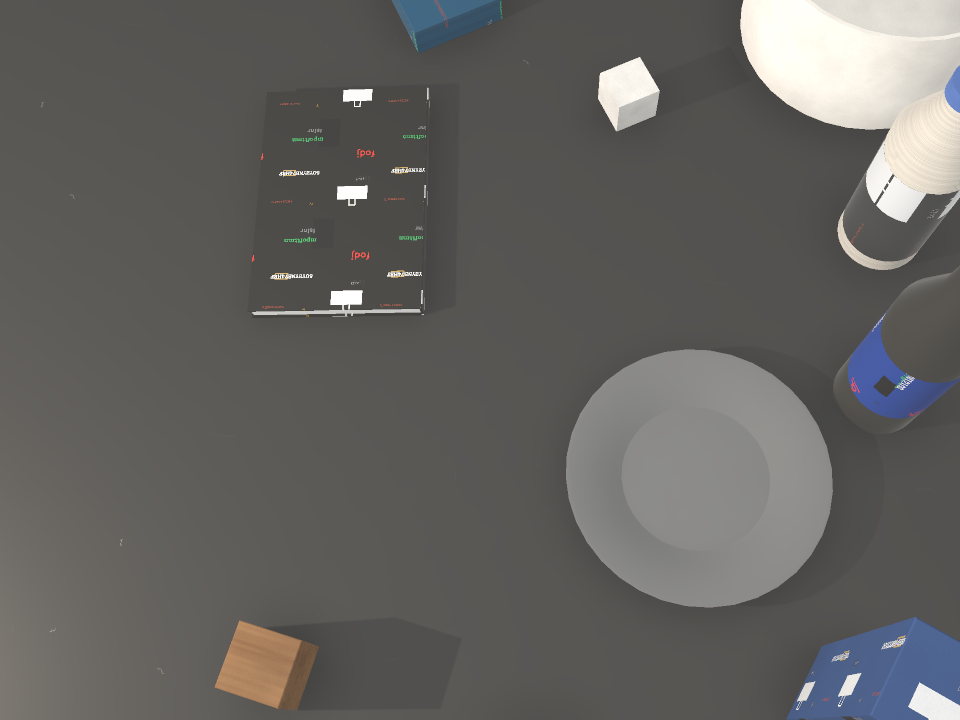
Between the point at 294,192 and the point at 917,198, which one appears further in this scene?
the point at 294,192

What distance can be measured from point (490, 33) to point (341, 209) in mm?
205

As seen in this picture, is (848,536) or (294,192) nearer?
(848,536)

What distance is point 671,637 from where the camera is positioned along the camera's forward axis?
27.33 inches

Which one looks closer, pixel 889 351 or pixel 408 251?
pixel 889 351

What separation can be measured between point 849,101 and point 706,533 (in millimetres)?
346

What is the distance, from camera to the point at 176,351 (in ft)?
2.583

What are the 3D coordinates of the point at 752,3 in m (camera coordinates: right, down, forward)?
(0.211, -0.276, 0.801)

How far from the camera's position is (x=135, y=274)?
2.662 feet

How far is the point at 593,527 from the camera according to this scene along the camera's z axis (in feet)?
2.320

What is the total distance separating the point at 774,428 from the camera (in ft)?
2.387

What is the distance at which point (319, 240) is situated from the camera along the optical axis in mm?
796

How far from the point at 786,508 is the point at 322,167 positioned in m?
0.433

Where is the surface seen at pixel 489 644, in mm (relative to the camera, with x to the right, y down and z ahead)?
(6, 192, 700)

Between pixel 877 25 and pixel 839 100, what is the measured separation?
0.104 m

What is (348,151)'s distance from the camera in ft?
2.694

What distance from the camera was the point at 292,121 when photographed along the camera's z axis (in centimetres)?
83.4
